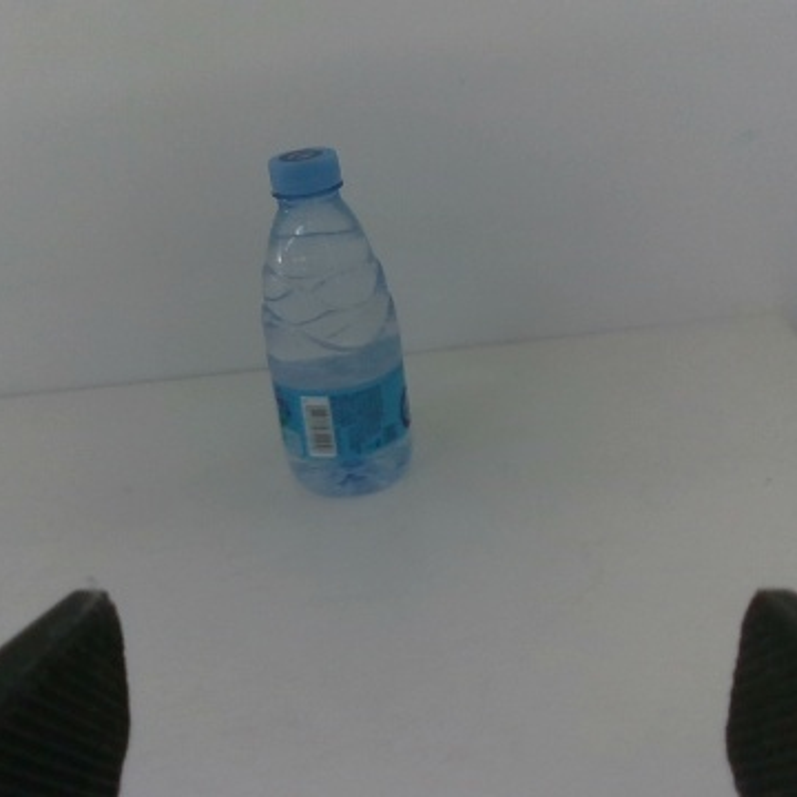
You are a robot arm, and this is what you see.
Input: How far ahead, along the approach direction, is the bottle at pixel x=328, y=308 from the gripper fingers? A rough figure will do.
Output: About 34 cm along the axis.
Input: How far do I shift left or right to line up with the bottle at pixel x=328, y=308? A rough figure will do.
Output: Roughly 3 cm left for the bottle at pixel x=328, y=308.
